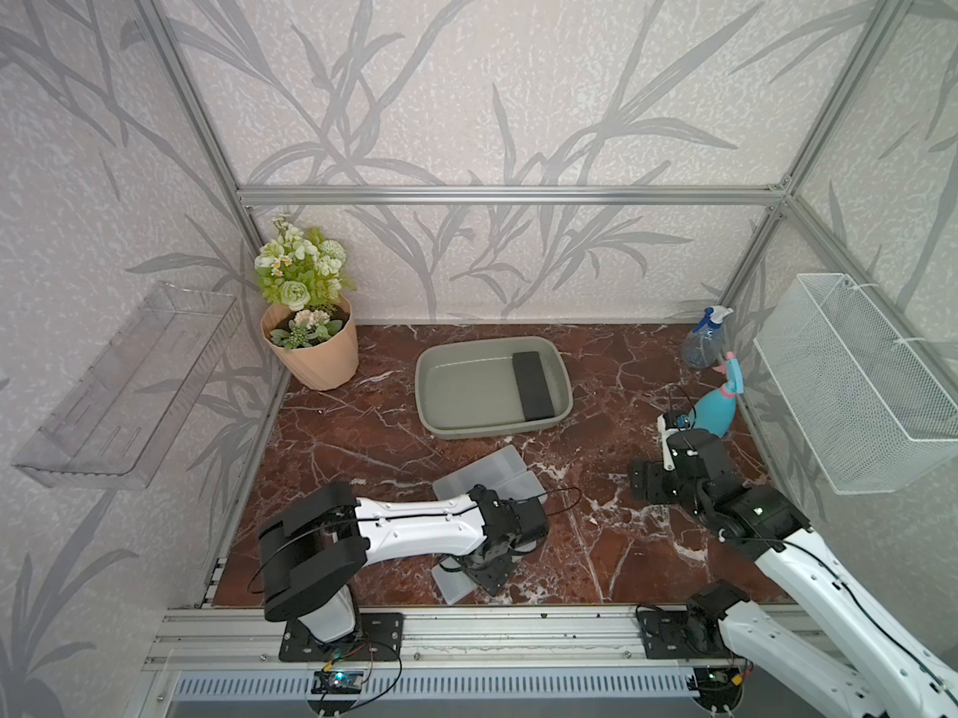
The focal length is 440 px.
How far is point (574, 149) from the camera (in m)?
0.914
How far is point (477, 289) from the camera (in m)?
1.191
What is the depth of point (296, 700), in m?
0.702
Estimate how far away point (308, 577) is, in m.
0.428
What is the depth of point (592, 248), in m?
1.104
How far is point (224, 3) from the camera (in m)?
0.725
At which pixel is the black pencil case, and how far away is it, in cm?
(531, 383), 109.3 cm
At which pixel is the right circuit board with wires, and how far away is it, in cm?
(719, 686), 72.7 cm
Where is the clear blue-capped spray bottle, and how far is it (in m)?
(700, 349), 1.164 m
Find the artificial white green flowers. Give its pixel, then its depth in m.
(300, 274), 0.924 m
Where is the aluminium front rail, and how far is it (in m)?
(437, 641), 0.757 m
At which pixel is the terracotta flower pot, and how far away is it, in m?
(324, 365), 0.979 m
